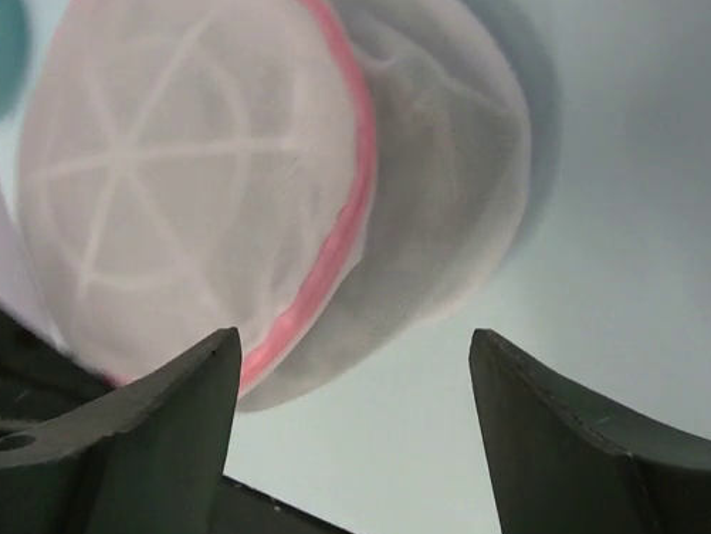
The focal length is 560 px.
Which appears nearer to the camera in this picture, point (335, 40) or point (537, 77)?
point (335, 40)

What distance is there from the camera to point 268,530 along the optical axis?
496 mm

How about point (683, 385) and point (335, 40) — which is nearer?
point (335, 40)

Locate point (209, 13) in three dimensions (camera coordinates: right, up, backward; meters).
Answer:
(-0.048, 0.084, -0.184)

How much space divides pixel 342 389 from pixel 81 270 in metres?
0.19

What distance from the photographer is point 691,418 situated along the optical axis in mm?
210

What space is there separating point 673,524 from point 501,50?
0.20m

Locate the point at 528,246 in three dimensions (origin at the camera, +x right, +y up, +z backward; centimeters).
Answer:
(7.4, 0.9, -23.6)

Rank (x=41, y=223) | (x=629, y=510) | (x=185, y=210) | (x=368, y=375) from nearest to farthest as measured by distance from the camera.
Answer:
(x=629, y=510), (x=185, y=210), (x=41, y=223), (x=368, y=375)

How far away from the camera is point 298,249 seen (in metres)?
0.17

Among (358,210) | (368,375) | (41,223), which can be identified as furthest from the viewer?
(368,375)

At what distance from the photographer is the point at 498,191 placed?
22.4 centimetres

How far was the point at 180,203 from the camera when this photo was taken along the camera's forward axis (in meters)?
0.19

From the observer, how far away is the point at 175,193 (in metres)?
0.19

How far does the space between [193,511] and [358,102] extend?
11.7cm

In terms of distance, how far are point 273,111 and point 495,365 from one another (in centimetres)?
10.5

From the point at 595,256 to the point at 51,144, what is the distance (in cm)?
22.2

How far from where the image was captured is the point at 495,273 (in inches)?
9.88

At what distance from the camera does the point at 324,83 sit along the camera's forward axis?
0.17m

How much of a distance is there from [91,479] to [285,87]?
0.439ft

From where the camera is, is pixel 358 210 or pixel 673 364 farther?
pixel 673 364

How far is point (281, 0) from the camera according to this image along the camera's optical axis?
0.569 ft

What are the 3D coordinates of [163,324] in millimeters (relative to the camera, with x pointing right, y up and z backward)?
(-69, -21, -201)
